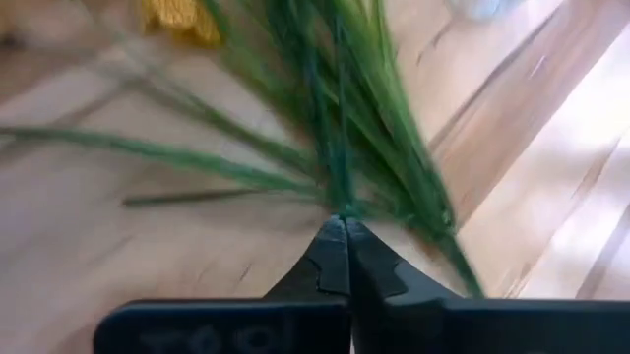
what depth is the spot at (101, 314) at Roughly 8.8 cm from the viewpoint.
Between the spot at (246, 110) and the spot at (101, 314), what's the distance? roughly 7.2 cm
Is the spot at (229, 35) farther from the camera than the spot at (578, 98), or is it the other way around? The spot at (578, 98), I'd say.
